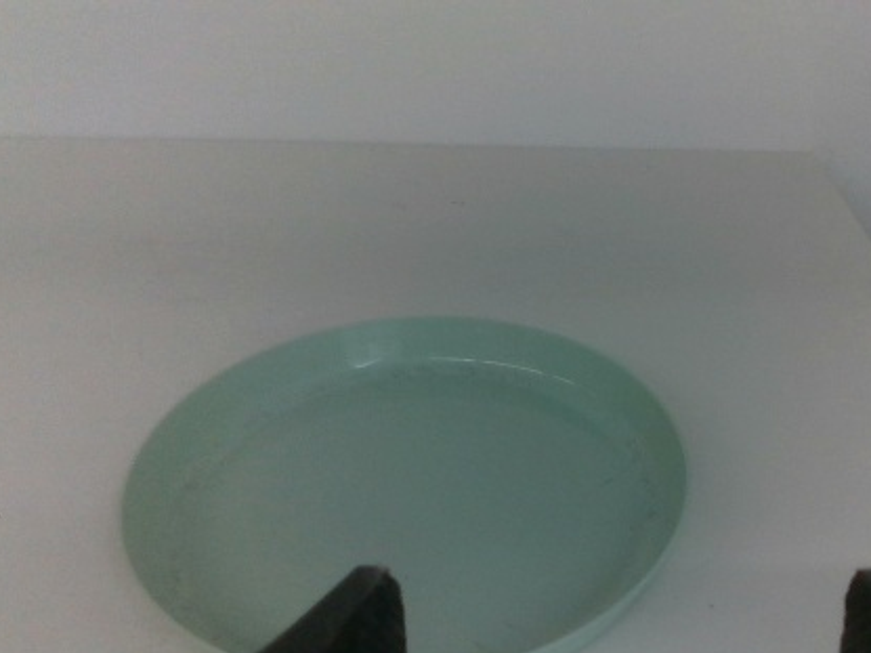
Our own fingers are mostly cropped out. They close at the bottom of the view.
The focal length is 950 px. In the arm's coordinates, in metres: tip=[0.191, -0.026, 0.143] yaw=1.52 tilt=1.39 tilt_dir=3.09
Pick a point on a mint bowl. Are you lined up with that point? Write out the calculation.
Mint bowl: at (401, 494)
Going straight down, the gripper lands: below the image
Offset right in the image ≈ -0.069 m
Offset up in the image ≈ 0.184 m
Image right, in the arm's axes = (cos(yaw), sin(yaw)) = (cos(1.52), sin(1.52)) = (0.051, 0.999)
Image up, in the arm's axes = (-sin(yaw), cos(yaw)) = (-0.999, 0.051)
Move = offset right × image right + offset up × image up = -0.069 × (0.051, 0.999) + 0.184 × (-0.999, 0.051) = (-0.187, -0.060) m
Goal = tip + move = (0.191, -0.026) + (-0.187, -0.060) = (0.004, -0.086) m
Length of the move = √((-0.187)² + (-0.060)²) = 0.196 m
Lined up (within 0.02 m)? 0.196 ≥ 0.02, so no
